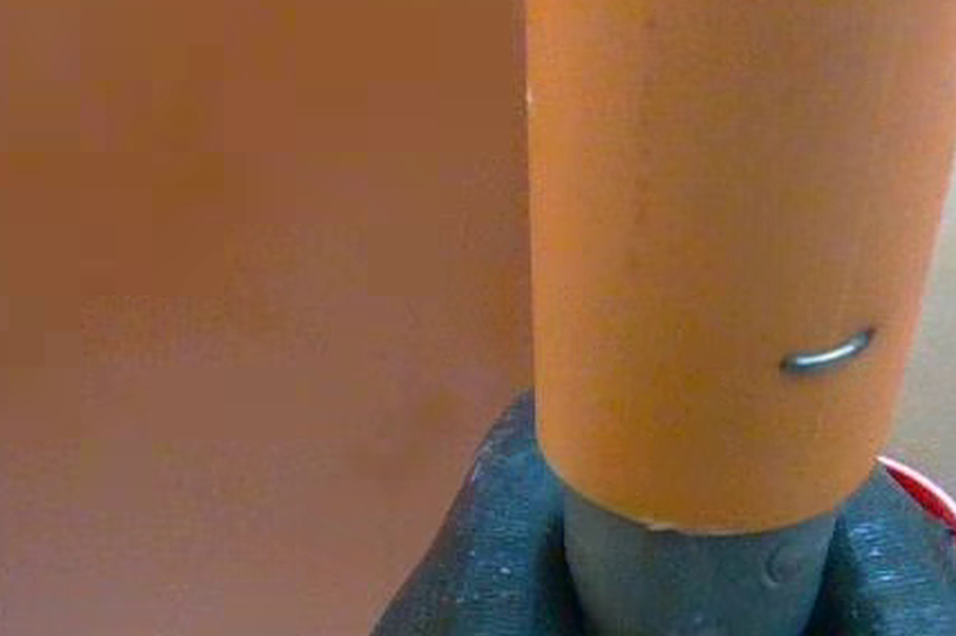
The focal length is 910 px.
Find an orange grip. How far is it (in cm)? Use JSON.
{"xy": [753, 39], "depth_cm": 5.1}
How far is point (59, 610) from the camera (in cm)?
92.6
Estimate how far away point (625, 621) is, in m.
0.07
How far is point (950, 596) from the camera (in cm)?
6.4
